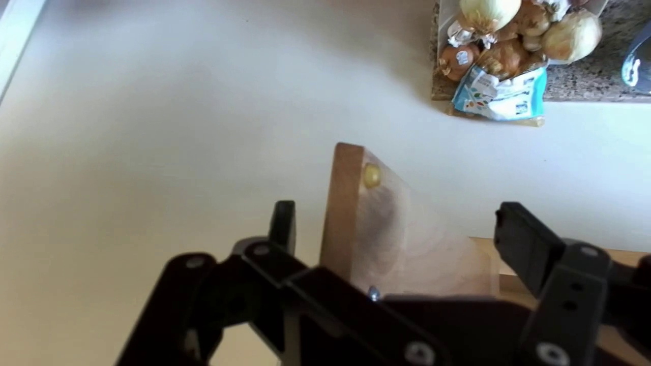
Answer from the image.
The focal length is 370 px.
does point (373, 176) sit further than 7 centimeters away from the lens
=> Yes
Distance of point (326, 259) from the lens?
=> Around 14.7 centimeters
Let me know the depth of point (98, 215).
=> Around 92.7 centimeters
